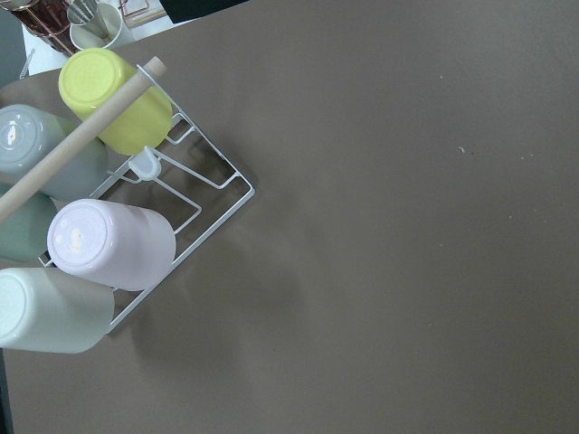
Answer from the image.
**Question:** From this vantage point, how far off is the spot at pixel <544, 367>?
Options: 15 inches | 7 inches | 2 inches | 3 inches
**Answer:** 15 inches

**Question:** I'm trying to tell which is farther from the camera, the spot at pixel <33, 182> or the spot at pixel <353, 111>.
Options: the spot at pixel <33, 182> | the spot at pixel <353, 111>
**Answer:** the spot at pixel <353, 111>

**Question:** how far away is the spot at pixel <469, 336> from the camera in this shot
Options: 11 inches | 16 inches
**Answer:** 16 inches

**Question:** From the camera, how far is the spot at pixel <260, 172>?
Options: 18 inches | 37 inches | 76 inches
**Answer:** 18 inches

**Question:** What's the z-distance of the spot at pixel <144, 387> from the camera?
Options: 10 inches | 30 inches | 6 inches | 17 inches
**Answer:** 17 inches

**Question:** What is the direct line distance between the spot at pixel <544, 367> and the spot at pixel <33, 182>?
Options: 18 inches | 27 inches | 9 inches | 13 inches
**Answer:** 18 inches

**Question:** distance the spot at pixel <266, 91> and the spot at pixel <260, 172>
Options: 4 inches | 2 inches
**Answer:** 4 inches

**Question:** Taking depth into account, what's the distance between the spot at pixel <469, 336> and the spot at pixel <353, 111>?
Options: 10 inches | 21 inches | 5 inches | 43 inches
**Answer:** 10 inches

